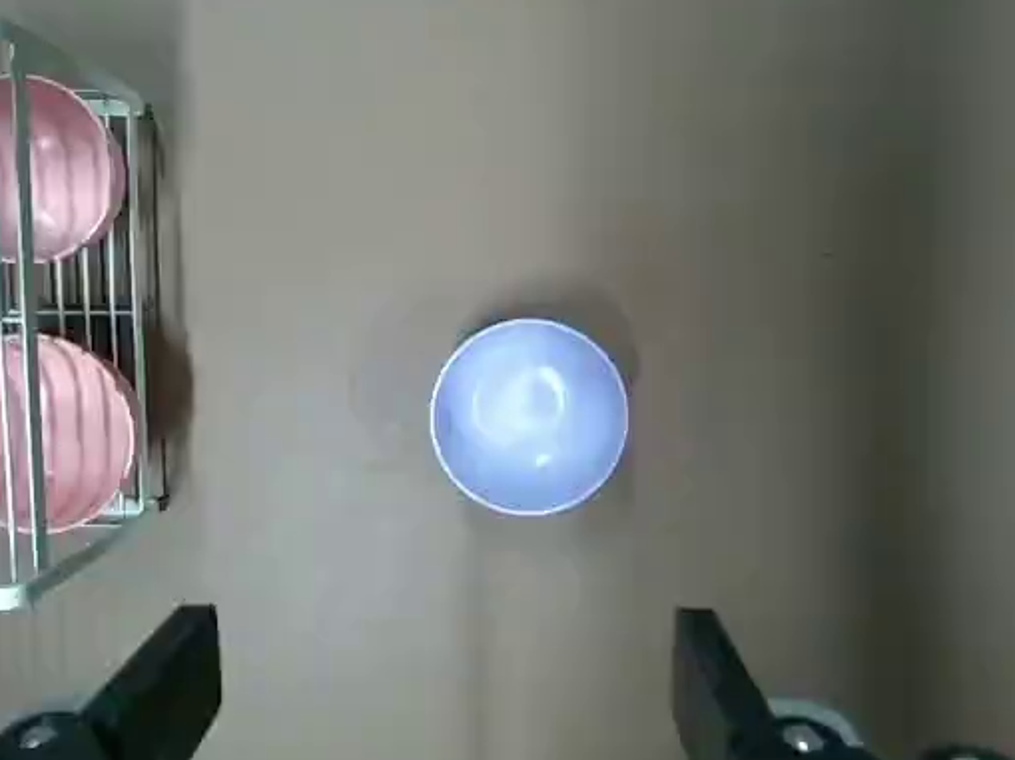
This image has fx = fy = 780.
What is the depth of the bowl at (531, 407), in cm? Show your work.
True size ≈ 13.8 cm
Opposite edges: (431, 417), (627, 417)
Apparent size = 627 − 431 = 196 px
Distance = focal length × true size ÷ apparent size = 780 × 13.8 ÷ 196 = 54.9 cm
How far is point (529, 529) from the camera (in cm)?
59.5
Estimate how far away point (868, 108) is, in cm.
56.7
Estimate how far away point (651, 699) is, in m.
0.605
